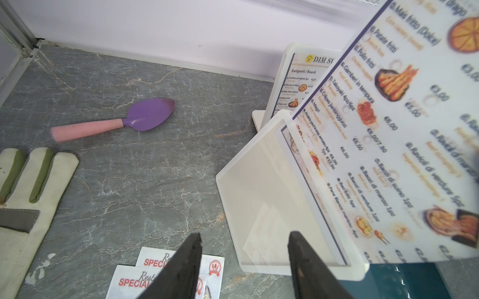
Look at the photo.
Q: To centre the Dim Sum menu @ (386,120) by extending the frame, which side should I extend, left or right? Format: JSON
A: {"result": "right"}
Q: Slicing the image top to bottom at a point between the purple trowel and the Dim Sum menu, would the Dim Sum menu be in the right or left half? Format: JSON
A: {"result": "right"}
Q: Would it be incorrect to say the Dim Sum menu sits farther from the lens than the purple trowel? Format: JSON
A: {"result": "yes"}
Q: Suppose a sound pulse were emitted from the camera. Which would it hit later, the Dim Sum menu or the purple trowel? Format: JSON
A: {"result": "the purple trowel"}
